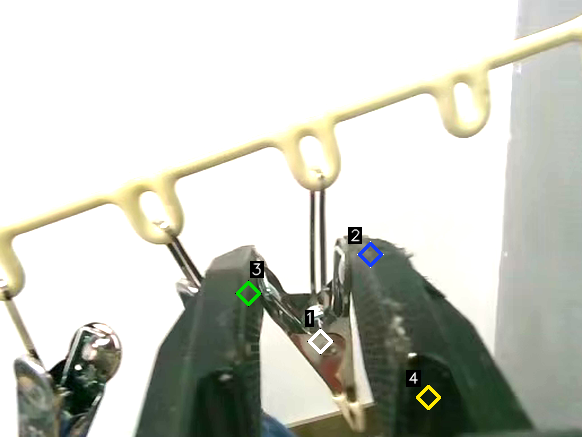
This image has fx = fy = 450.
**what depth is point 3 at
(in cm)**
8.1

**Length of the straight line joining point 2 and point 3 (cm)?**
2.7

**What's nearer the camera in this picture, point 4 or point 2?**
point 4

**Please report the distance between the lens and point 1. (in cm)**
11.3

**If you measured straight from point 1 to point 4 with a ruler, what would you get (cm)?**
4.9

